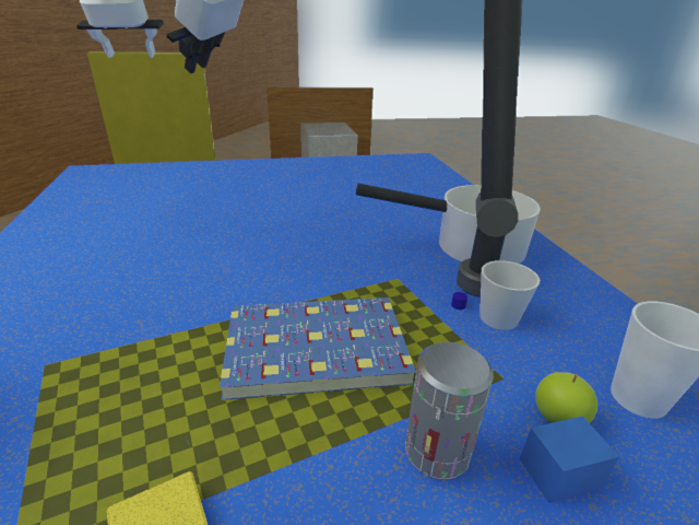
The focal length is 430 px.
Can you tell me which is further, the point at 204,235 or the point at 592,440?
the point at 204,235

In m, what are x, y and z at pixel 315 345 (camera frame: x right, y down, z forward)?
(-0.044, 0.105, 0.542)

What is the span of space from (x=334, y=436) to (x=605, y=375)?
356mm

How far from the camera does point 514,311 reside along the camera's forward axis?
591mm

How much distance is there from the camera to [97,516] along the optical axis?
14.64 inches

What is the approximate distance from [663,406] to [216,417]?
1.617ft

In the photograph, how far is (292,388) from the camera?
49.5 cm

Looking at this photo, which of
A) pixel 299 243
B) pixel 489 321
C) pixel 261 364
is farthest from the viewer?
pixel 299 243

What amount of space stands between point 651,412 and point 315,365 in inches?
15.17

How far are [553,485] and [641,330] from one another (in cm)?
19.0

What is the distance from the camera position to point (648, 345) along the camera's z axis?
447mm

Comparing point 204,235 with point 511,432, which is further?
point 204,235

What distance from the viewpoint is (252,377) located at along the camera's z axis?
1.609 feet

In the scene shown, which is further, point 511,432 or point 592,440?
point 511,432

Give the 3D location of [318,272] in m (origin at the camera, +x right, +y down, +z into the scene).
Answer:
(-0.053, 0.018, 0.733)

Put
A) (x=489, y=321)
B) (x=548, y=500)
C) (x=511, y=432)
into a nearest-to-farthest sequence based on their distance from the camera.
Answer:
(x=548, y=500)
(x=511, y=432)
(x=489, y=321)

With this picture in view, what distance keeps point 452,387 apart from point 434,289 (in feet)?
1.170

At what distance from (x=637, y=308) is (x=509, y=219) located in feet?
0.655

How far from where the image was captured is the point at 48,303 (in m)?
0.633

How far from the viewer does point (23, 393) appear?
19.17 inches

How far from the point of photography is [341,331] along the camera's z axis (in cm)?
56.6

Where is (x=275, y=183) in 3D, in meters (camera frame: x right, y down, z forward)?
(-0.191, -0.205, 1.106)

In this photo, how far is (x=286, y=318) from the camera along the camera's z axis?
1.925 ft
